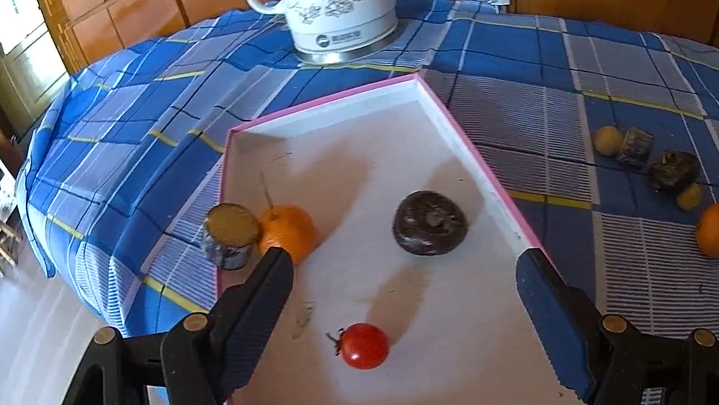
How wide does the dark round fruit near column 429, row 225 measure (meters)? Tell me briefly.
0.046 m, roughly.
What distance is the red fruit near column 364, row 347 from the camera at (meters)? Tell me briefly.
Somewhere near 0.156 m.
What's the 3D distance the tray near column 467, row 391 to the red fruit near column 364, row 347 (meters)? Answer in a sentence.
That's roughly 0.061 m.
